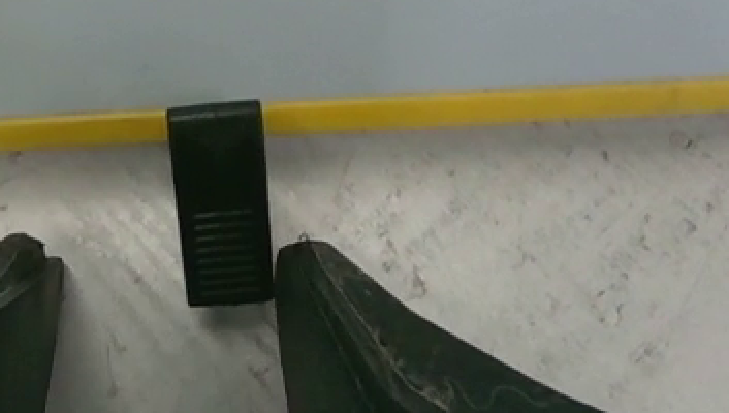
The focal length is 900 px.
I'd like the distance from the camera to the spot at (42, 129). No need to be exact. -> about 13 cm
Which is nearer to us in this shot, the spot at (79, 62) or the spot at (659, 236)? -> the spot at (79, 62)
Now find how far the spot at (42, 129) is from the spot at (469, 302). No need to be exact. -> about 8 cm
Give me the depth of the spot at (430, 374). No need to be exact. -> about 9 cm
